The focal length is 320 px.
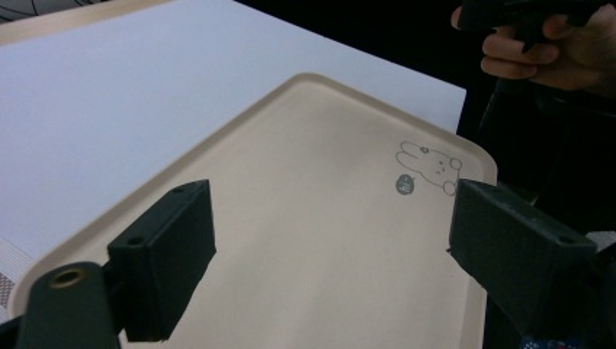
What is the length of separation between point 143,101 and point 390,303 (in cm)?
31.8

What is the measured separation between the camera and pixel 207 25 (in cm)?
49.7

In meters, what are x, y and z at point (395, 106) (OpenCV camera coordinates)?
(0.118, -0.091, 0.425)

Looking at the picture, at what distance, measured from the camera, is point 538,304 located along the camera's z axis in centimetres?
6.7

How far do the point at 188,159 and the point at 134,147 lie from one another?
0.059m

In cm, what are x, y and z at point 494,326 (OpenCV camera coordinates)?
(14.6, 11.8, 24.4)

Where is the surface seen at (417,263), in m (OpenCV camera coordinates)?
(0.091, 0.074, 0.261)

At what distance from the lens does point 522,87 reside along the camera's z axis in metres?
0.290

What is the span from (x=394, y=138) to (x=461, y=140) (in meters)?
0.080

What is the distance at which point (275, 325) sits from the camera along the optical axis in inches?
8.12

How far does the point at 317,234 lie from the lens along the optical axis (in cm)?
26.0

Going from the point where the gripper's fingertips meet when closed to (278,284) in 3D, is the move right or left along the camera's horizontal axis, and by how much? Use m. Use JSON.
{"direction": "left", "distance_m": 0.031}

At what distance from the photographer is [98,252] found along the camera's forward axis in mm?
214

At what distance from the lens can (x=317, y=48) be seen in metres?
0.510

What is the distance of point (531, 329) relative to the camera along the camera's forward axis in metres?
0.068

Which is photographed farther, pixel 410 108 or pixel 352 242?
pixel 410 108

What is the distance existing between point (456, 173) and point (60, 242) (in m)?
0.361

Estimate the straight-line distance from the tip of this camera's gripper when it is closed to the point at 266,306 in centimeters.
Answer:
13.4

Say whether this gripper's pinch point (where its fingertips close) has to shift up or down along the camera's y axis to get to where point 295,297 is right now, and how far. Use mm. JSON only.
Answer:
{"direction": "down", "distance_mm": 79}

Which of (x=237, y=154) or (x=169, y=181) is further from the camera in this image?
(x=237, y=154)

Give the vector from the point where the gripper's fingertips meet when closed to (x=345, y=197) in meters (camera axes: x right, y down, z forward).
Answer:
(0.025, 0.013, 0.181)

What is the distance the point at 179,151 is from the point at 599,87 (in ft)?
1.268

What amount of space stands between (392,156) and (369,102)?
0.090 metres

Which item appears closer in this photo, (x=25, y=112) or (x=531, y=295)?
(x=531, y=295)

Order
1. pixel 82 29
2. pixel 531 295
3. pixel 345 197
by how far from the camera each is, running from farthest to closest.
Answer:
pixel 82 29
pixel 345 197
pixel 531 295

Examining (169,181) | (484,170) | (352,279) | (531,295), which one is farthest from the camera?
(484,170)

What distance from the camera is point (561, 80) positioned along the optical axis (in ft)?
0.913
